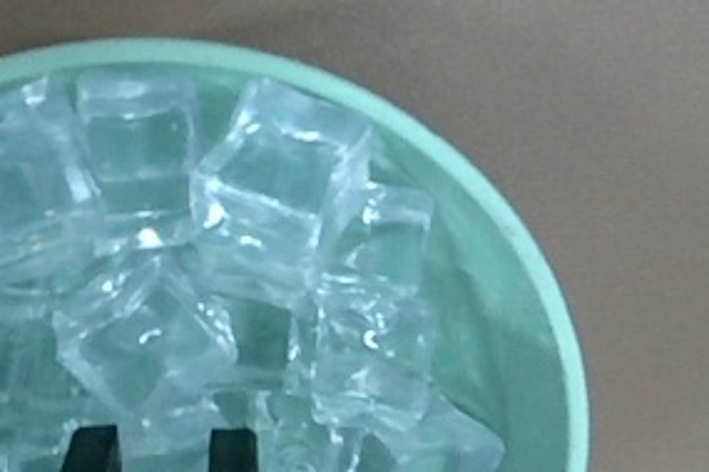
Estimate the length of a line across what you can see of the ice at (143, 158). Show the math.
Real size ≈ 1.6 cm
Edges: (88, 158), (195, 158)
Size in pixels = 195 - 88 = 107 px
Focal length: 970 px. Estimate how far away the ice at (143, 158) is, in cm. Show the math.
Distance = focal length * real size / size in pixels = 970 * 1.6 / 107 = 14.5 cm
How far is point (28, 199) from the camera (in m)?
0.15
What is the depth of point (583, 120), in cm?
18.8
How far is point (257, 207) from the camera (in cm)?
14.8
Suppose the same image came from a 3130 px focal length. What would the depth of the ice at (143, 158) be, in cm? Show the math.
Distance = focal length * real size / size in pixels = 3130 * 1.6 / 107 = 46.8 cm
